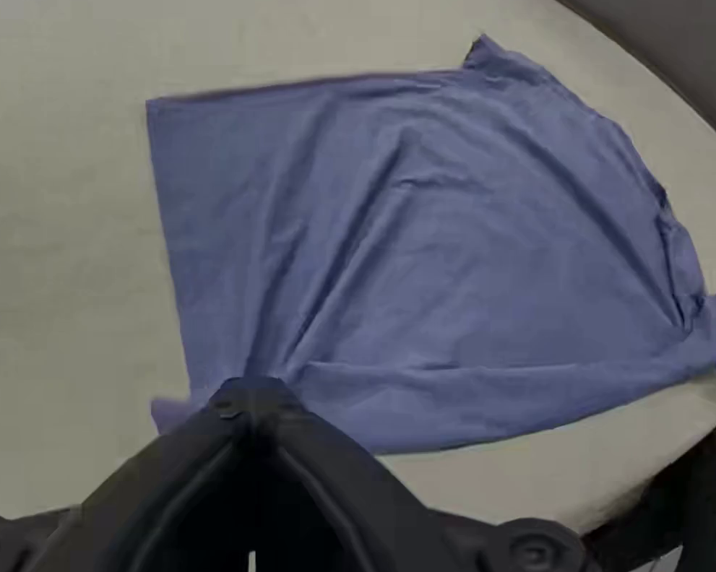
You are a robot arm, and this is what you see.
### Depth estimate for the shirt at pixel (x=423, y=233), please. Give it in centimeters. Tell me briefly.
Estimated at 37.7 cm.

### Please tell me the depth of the surface at (x=28, y=437) as seen from the camera. Give it in centimeters. Tell me briefly.
The depth is 21.4 cm.

### Answer this for the image: the surface at (x=48, y=455) closer to the camera than the surface at (x=541, y=217)? (yes/no)
Yes.

### Tell me the distance between the camera and the surface at (x=389, y=346). Give it in centimeters. Tell me briefly.
Depth: 31.1 cm.

### Of the two, the surface at (x=218, y=324) and the surface at (x=139, y=30), which is closest to the camera? Tell me briefly.
The surface at (x=218, y=324) is closer.

